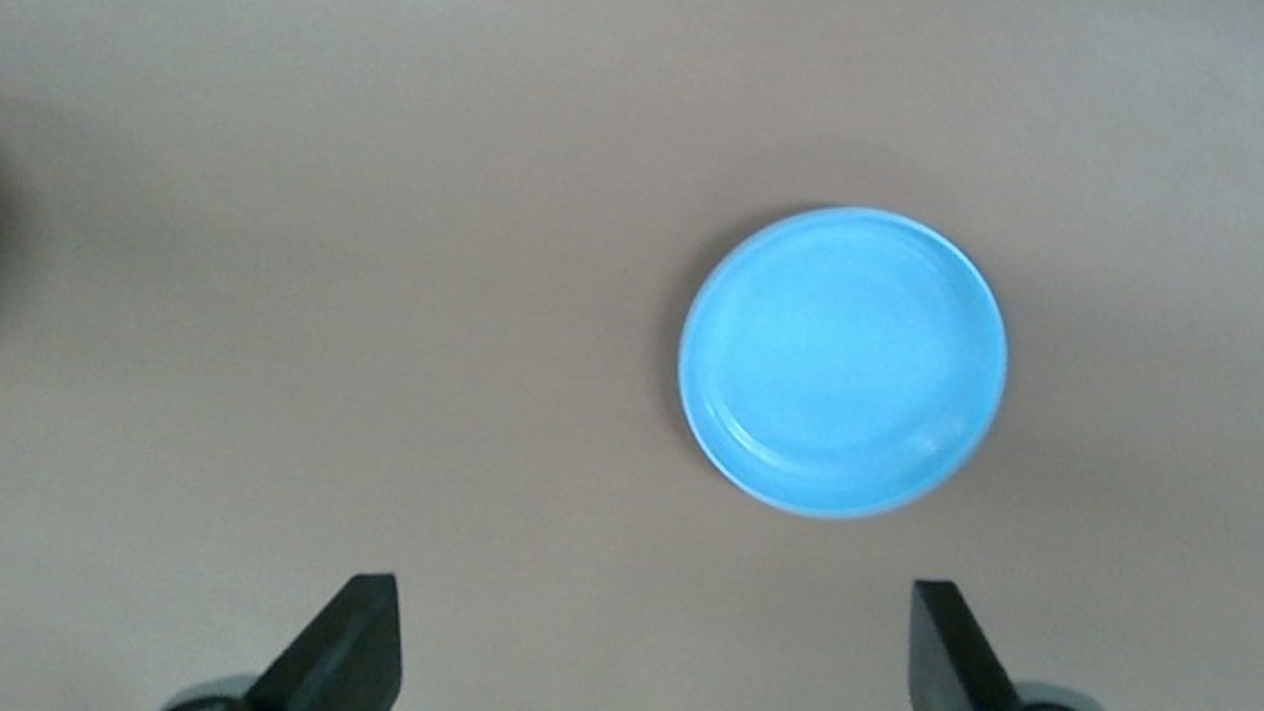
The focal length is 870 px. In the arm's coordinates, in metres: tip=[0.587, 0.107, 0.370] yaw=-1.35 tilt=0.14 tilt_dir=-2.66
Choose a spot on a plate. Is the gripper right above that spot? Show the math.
Plate: at (842, 345)
Spot straight below the gripper: (674, 229)
Offset right in the image: about 0.102 m
Offset up in the image: about -0.072 m
Image right, in the arm's axes = (cos(yaw), sin(yaw)) = (cos(-1.35), sin(-1.35)) = (0.219, -0.976)
Image up, in the arm's axes = (-sin(yaw), cos(yaw)) = (0.976, 0.219)
Move = offset right * image right + offset up * image up = 0.102 * (0.219, -0.976) + (-0.072) * (0.976, 0.219) = (-0.048, -0.115) m
Target = tip + move = (0.587, 0.107) + (-0.048, -0.115) = (0.539, -0.008) m
Length of the move = sqrt((-0.048)^2 + (-0.115)^2) = 0.125 m
Lined up (within 0.02 m)? 0.125 >= 0.02, so no
